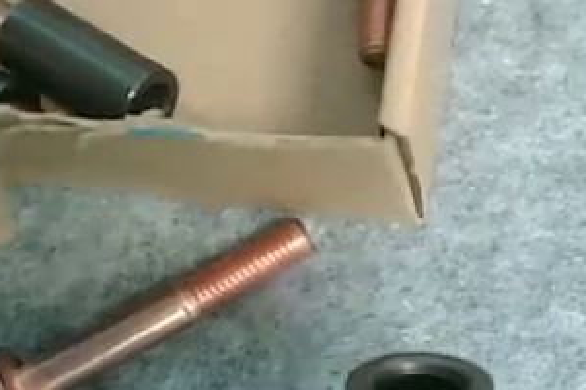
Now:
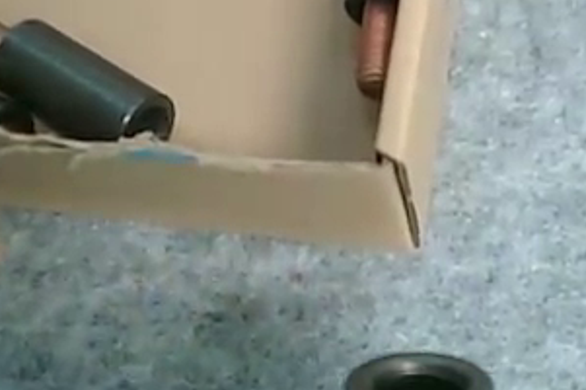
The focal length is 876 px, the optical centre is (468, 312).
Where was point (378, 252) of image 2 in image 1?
[383, 222]
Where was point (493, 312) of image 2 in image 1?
[497, 280]
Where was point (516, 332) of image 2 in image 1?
[520, 299]
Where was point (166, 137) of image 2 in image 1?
[171, 113]
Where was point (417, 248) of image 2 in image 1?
[421, 218]
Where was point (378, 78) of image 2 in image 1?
[380, 50]
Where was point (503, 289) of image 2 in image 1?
[506, 257]
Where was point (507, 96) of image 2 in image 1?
[509, 64]
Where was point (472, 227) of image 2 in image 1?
[475, 195]
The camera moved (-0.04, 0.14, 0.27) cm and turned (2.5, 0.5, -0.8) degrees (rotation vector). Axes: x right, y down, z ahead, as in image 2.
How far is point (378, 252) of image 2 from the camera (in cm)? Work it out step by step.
Same point in image 1: (383, 222)
Lens distortion: small
Without the rotation = (383, 222) rotated by (-2.5, -0.5, 0.8) degrees = (377, 259)
Parallax in y = 259 - 252 = 7 px, too small to triangulate
Estimated depth ≈ 19.1 cm
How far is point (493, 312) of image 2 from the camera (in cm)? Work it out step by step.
Same point in image 1: (497, 280)
Lens distortion: small
Without the rotation = (497, 280) rotated by (-2.5, -0.5, 0.8) degrees = (490, 319)
Parallax in y = 319 - 312 = 7 px, too small to triangulate
Estimated depth ≈ 18.8 cm
